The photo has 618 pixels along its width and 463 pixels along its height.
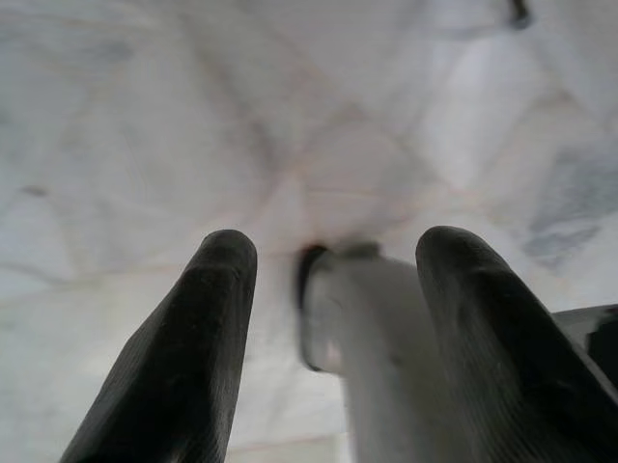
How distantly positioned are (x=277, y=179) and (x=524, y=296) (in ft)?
1.862

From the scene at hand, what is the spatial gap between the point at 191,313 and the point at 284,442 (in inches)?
26.82

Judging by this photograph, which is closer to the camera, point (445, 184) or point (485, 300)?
point (485, 300)

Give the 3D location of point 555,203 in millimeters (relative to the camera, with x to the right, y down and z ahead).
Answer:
(416, -49, 669)

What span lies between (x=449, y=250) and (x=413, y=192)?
56.9 cm

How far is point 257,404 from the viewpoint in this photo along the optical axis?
64.5 centimetres

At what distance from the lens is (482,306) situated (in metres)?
0.069

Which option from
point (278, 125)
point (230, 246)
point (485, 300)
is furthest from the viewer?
point (278, 125)

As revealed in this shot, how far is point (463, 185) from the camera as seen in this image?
649 millimetres

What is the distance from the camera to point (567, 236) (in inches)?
26.25

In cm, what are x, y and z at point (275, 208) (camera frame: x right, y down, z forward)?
(-5.6, -3.6, 62.4)

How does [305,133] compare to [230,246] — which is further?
[305,133]

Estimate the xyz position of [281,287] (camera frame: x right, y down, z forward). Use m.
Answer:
(-0.047, 0.090, 0.632)

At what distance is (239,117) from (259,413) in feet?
1.568

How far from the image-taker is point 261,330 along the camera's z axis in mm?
634

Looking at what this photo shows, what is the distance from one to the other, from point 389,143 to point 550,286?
0.367 m

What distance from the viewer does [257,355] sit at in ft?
2.091

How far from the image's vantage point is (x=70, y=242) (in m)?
0.614

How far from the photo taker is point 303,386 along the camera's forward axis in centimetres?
64.7

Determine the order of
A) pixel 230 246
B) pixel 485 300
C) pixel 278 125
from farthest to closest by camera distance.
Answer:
pixel 278 125 > pixel 230 246 > pixel 485 300

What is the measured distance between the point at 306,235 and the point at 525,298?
563 millimetres

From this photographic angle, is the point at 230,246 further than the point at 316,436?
No

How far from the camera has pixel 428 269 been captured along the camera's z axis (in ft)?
0.310
